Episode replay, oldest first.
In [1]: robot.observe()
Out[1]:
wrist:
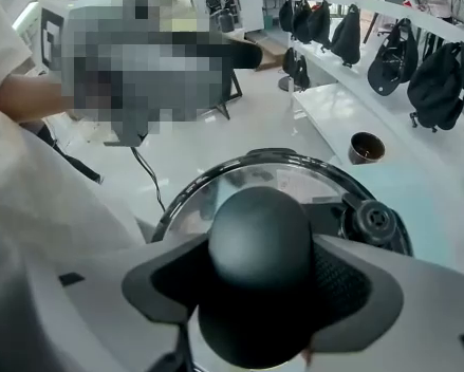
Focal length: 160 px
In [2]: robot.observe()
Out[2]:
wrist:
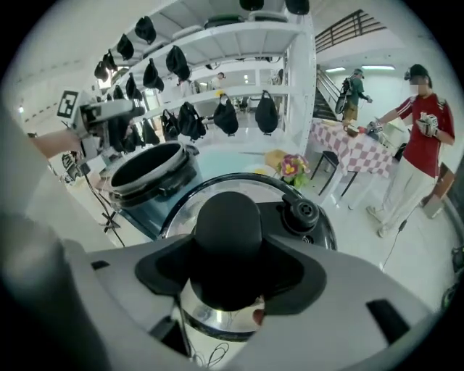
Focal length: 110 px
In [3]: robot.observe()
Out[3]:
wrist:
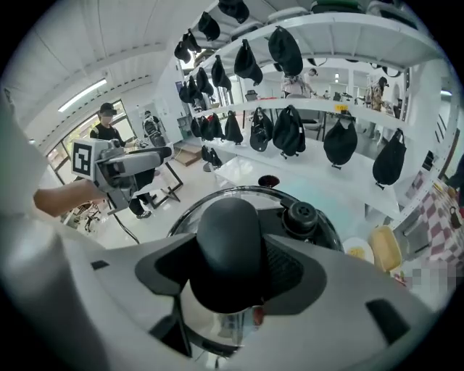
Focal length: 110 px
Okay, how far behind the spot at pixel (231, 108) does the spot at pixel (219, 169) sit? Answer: About 0.95 meters
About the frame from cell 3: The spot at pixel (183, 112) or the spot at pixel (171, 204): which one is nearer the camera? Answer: The spot at pixel (171, 204)
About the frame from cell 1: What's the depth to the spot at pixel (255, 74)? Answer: About 1.95 meters
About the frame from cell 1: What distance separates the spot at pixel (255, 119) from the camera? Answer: About 1.49 meters
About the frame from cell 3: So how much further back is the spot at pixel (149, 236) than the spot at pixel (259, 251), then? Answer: About 1.06 meters
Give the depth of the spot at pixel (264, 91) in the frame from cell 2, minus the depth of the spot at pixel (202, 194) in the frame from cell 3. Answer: -1.08 meters
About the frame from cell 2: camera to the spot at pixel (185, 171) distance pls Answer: About 0.21 meters
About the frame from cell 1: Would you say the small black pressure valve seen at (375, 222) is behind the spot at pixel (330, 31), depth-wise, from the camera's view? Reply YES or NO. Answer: NO
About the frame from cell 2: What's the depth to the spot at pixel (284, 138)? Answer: About 0.91 meters
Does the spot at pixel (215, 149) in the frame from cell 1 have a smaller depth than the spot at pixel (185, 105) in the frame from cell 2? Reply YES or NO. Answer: NO
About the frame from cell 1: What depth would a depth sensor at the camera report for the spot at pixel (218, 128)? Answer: About 1.55 meters
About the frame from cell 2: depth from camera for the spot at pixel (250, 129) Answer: About 1.19 meters
